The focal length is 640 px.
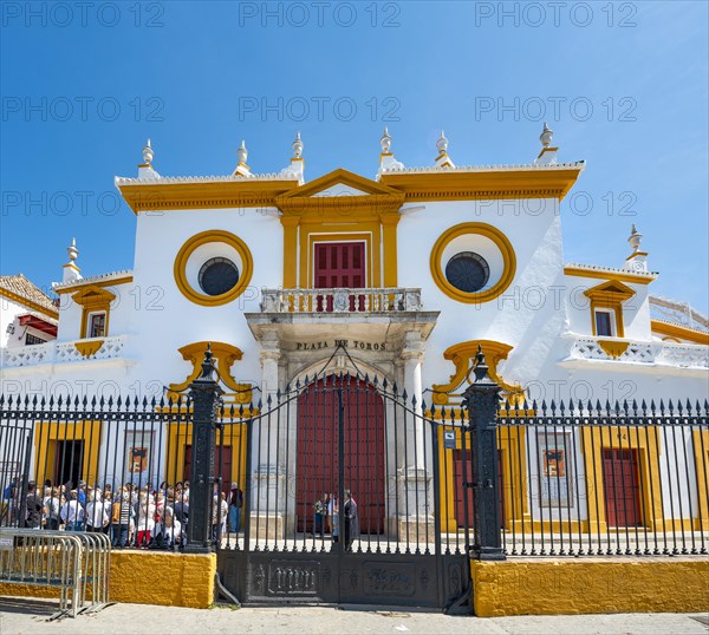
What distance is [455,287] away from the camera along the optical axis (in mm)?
17016

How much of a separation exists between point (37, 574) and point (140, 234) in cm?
1153

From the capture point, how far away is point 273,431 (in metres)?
14.6

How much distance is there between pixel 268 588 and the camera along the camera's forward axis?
26.7 feet

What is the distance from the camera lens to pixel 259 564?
26.8 feet

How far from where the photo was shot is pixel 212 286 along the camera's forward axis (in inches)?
693

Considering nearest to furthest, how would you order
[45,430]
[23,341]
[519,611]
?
[519,611] → [45,430] → [23,341]

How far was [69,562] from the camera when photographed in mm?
7727

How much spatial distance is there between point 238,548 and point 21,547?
8.87ft

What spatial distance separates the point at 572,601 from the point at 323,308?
9.09 metres

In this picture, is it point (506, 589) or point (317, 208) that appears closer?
point (506, 589)

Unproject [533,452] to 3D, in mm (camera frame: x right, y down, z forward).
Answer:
(4205, 3178, 14961)

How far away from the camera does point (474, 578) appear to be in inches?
308

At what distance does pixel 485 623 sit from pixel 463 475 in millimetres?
1686

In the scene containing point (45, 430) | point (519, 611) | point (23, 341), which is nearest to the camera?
point (519, 611)

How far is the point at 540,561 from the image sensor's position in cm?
782

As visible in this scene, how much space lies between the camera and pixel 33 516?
1016 centimetres

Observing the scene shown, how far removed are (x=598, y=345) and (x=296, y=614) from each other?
38.7 feet

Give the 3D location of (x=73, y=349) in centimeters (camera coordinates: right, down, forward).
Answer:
(-775, 90, 1758)

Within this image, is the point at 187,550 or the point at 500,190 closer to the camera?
the point at 187,550

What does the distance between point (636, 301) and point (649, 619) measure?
12.1 meters

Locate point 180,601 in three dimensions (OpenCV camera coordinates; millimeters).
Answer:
(-2149, 3504, 7852)
